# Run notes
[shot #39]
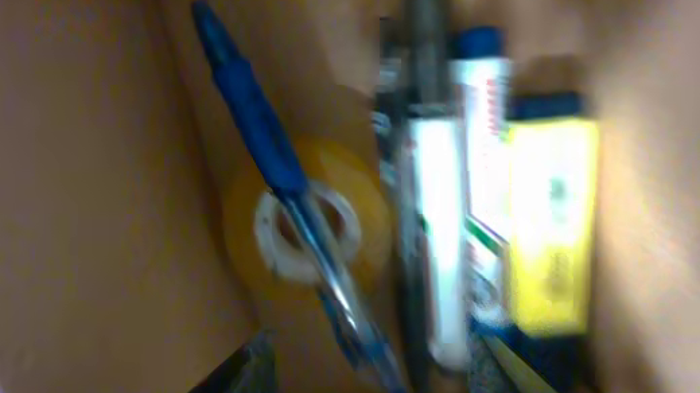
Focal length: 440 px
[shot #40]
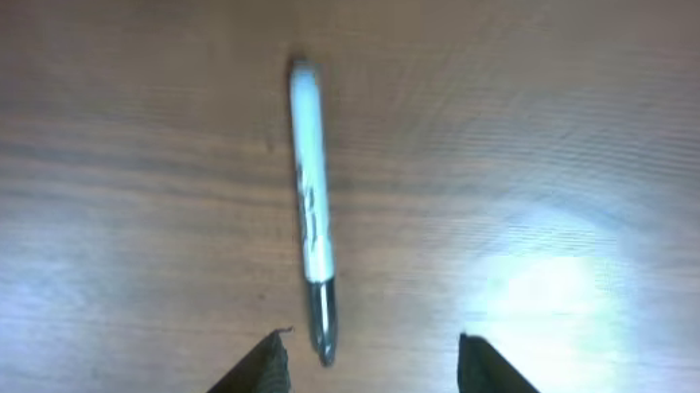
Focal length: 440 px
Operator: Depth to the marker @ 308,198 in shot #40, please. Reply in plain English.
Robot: Its depth is about 177 mm.
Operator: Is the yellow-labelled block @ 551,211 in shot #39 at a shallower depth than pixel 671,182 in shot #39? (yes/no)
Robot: no
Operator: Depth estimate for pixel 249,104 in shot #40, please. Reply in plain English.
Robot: Approximately 175 mm.
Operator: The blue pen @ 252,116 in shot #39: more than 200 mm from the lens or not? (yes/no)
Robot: no
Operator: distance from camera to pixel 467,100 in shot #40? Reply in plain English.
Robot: 167 mm or so.
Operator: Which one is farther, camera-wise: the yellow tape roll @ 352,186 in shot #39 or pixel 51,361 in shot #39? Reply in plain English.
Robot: The yellow tape roll @ 352,186 in shot #39 is farther.
